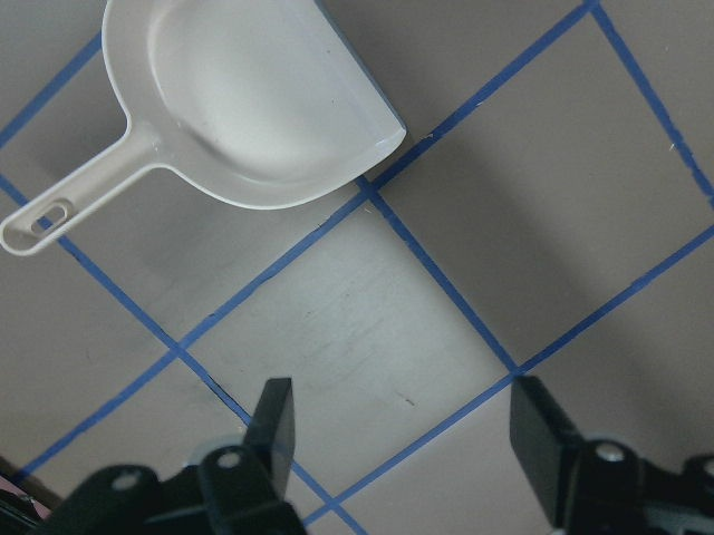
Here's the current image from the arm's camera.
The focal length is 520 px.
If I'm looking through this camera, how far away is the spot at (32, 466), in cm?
53.3 cm
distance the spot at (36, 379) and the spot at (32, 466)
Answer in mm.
102 mm
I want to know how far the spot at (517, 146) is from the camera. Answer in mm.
459 mm
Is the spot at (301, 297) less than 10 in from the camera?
no
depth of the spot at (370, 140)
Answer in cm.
44.8 cm
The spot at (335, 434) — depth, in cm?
53.5 cm
